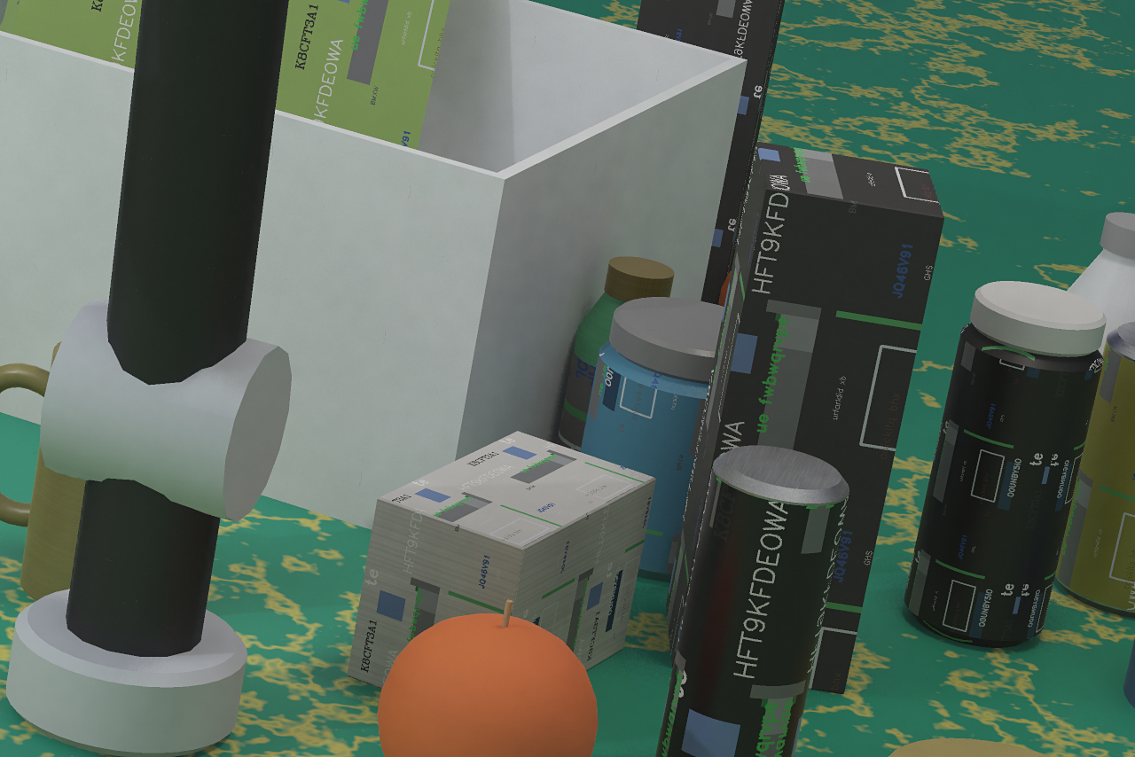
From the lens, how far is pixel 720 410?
1.785m

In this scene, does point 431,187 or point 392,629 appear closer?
point 392,629

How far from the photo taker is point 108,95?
1.904 meters

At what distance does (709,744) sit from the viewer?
167.6 centimetres

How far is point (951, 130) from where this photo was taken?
273.7cm

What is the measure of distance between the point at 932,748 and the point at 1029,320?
0.198 meters

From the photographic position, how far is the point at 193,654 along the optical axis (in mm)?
1650

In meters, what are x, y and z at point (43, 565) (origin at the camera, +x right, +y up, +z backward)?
(-0.211, -0.075, -1.758)

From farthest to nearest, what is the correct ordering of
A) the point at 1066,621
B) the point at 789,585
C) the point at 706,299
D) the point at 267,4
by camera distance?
the point at 706,299 > the point at 1066,621 > the point at 789,585 > the point at 267,4

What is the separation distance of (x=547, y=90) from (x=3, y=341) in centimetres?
33.4

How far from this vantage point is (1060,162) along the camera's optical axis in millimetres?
2709

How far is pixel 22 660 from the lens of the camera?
1644 millimetres

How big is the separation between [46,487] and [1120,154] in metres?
1.161

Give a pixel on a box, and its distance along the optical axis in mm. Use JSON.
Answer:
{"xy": [819, 351], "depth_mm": 1770}

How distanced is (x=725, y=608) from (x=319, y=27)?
51.9cm

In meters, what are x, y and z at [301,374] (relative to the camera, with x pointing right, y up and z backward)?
(-0.116, 0.002, -1.900)

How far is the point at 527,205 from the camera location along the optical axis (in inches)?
73.86
